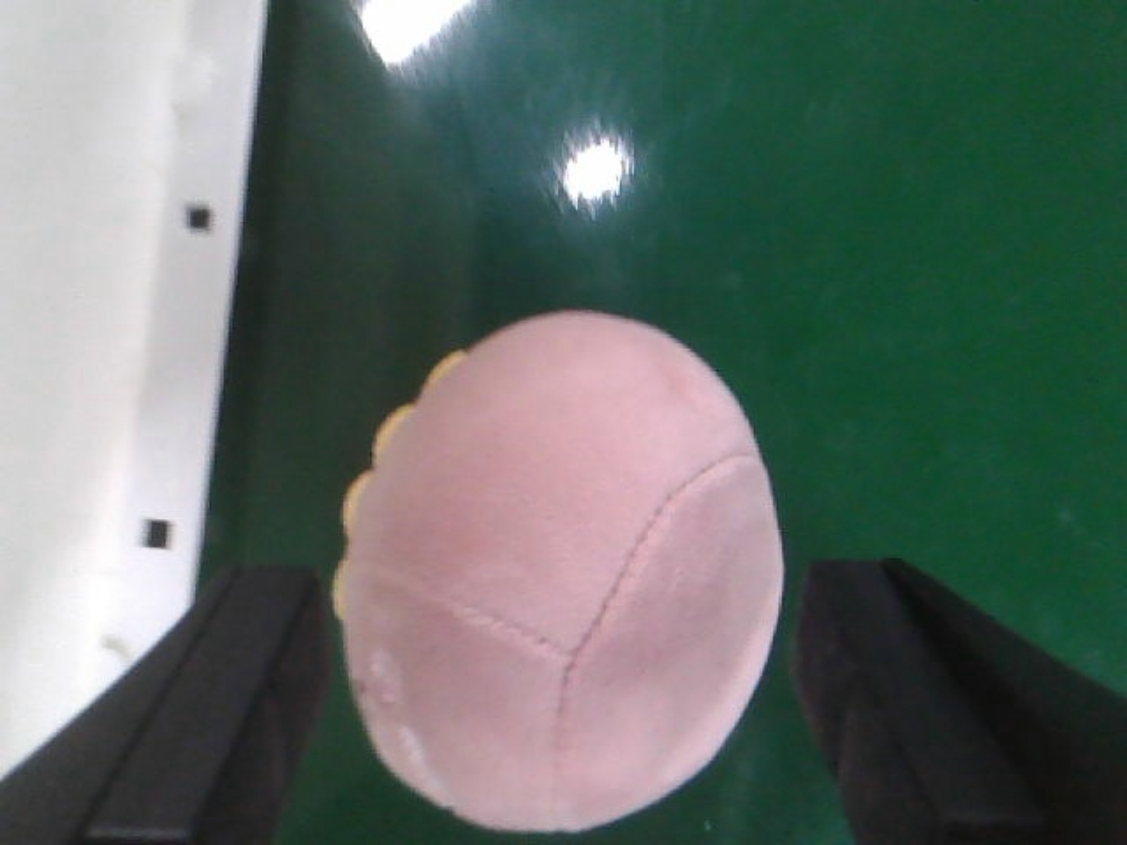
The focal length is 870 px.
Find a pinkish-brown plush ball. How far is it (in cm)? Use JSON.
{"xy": [560, 580], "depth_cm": 12.6}
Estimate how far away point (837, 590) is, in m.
0.104
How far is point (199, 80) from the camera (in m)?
0.212
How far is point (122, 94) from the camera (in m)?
0.203
